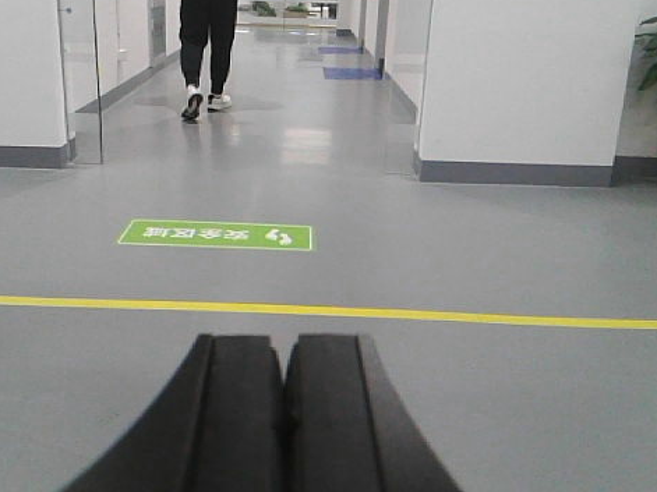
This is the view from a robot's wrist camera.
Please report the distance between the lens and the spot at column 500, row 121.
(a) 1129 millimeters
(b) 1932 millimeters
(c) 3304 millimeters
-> c
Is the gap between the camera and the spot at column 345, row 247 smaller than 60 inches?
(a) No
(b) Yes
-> a
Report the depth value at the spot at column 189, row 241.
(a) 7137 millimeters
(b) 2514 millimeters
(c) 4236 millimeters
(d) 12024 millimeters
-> b
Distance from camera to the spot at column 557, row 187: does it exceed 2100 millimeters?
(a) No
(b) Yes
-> b
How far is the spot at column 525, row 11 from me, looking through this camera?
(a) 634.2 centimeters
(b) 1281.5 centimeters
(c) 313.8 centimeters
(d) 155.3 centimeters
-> c
